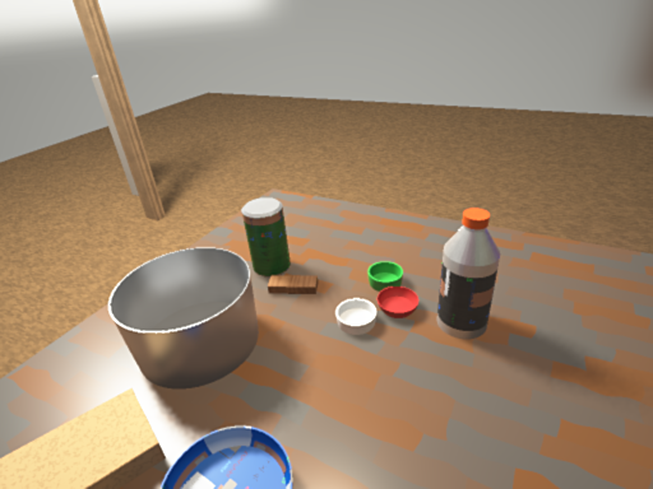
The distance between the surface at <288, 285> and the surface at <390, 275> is 17 cm.
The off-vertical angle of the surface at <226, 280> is 3°.
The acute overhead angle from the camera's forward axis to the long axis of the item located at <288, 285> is 82°.
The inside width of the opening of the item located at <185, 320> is 17 cm.
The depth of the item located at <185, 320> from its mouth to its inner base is 10 cm.
